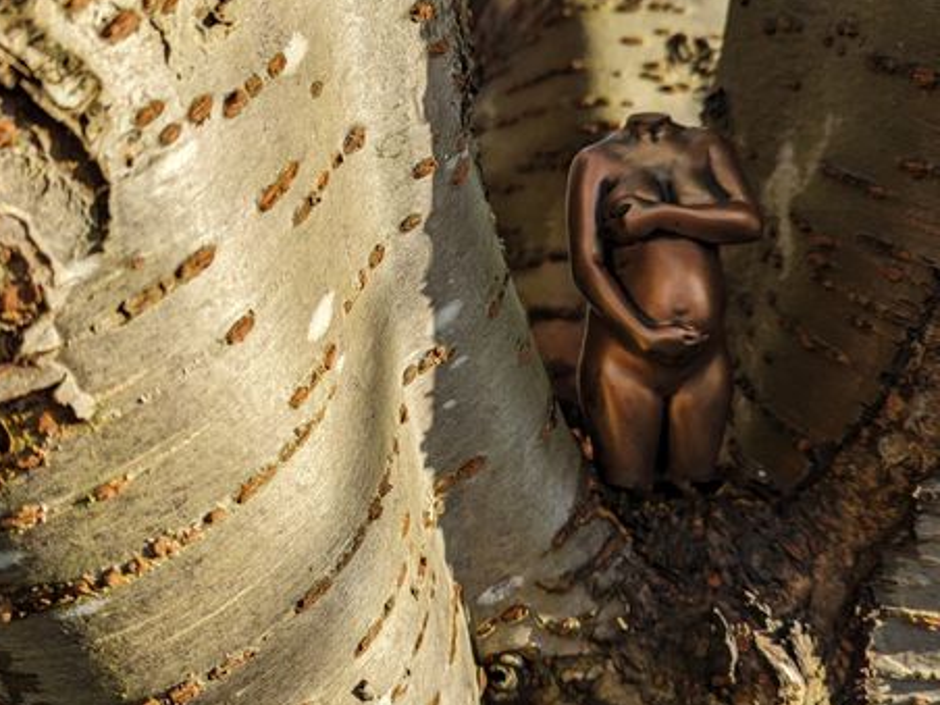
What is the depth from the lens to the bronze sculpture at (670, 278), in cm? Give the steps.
Edge pixels: (653, 111), (653, 487)
Physical span parallel to the image plane ≈ 10.3 cm
Span in the image = 487 − 111 = 376 px
Focal length ≈ 1170 px
Distance from the camera = focal length × physical span / span in the image = 1170 × 10.3 / 376 = 32.1 cm
